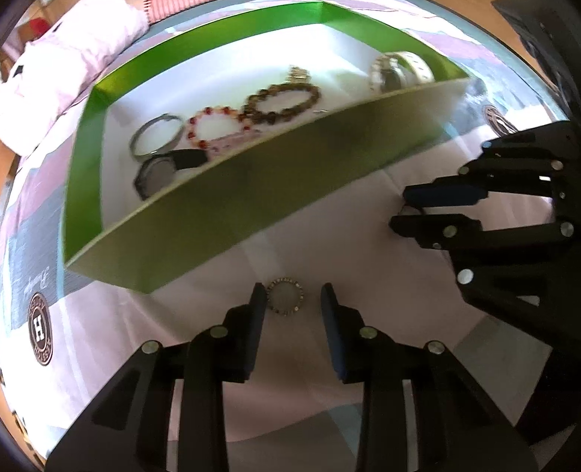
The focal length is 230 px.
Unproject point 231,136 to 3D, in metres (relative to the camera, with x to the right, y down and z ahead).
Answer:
(-0.046, -0.076, 0.162)

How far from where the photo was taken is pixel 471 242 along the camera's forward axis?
0.078 m

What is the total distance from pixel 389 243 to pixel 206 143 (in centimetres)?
15.6

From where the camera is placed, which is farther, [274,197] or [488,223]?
[488,223]

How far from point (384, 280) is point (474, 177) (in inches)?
3.25

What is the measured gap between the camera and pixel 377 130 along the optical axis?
0.351 feet

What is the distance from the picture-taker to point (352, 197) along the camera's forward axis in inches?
5.75

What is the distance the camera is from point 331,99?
0.595 ft

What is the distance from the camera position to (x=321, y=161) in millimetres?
108

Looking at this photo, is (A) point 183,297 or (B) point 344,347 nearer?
(B) point 344,347

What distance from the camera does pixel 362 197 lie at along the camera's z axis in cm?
14.6

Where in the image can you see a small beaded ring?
[285, 295]

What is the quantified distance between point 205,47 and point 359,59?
0.548 feet

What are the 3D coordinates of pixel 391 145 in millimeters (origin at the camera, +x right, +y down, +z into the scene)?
(66, -59, 131)

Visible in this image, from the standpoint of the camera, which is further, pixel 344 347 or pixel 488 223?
pixel 488 223

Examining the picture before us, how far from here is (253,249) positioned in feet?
0.449

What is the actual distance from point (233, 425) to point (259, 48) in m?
0.340

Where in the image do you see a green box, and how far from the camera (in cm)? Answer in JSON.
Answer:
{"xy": [254, 188], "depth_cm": 9.9}

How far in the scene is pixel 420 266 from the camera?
5.03 inches
